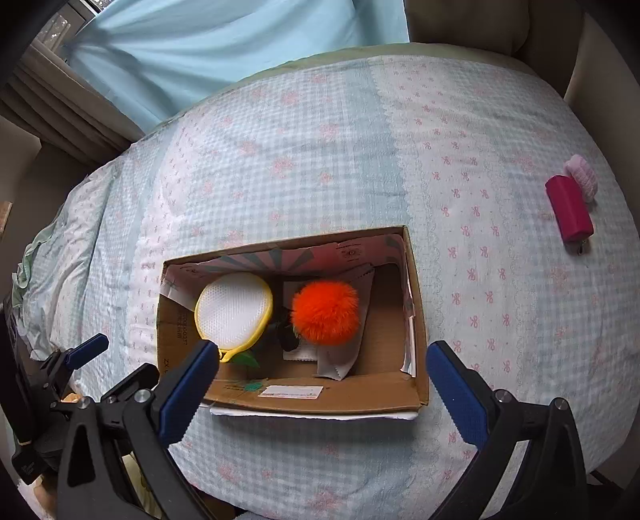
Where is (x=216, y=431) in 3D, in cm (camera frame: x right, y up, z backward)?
(-17.0, -25.7, -31.4)

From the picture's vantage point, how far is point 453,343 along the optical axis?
0.265 meters

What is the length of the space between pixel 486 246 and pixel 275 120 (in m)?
0.462

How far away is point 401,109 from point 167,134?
0.703 metres

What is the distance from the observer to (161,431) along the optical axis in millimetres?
56

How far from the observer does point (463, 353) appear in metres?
0.257

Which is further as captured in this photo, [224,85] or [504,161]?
[224,85]

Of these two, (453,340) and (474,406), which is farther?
(453,340)

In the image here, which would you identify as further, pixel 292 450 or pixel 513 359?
pixel 292 450

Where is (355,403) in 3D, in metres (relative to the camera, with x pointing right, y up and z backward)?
(0.032, -0.117, -0.200)

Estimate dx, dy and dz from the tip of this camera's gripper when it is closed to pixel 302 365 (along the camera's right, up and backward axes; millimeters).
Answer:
(-25, -83, -177)

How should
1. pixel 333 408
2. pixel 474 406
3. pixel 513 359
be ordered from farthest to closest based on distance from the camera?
pixel 513 359, pixel 333 408, pixel 474 406

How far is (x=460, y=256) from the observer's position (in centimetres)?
28.7

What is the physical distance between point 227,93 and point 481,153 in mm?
662

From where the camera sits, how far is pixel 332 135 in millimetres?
387

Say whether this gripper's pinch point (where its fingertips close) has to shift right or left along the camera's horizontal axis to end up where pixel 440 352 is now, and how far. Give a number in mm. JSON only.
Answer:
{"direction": "right", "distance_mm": 53}

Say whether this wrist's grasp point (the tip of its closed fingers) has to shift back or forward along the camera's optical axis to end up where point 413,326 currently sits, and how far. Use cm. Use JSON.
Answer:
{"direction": "forward", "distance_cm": 7.6}

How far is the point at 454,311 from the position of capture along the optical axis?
10.82 inches

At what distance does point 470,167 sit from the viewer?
30.5 centimetres

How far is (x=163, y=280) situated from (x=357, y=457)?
0.355 metres

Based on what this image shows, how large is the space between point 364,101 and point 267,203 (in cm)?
28.4

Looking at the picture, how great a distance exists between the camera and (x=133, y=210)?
1.772 feet

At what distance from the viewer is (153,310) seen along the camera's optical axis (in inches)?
16.36

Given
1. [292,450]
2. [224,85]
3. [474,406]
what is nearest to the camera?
[474,406]

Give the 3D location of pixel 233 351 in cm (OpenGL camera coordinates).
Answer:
(-10.2, -8.9, -26.3)

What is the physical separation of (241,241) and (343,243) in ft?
0.695

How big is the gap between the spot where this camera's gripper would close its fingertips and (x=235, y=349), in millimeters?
175
